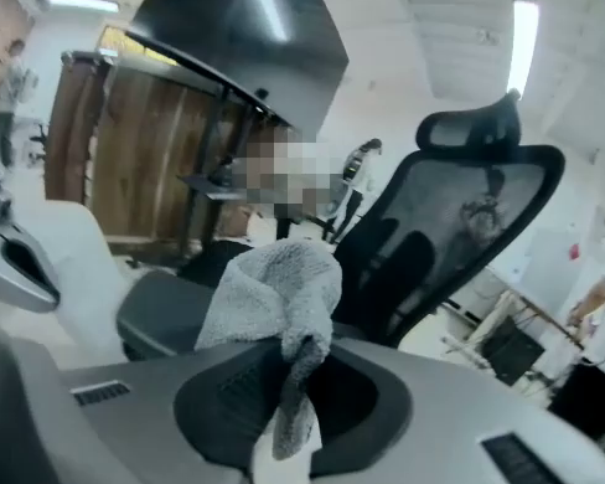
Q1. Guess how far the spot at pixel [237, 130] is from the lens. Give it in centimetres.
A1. It's roughly 91.7cm from the lens.

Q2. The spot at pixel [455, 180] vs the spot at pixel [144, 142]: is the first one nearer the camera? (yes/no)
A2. Yes.

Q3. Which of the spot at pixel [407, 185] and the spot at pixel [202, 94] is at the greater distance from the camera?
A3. Looks like the spot at pixel [202, 94].

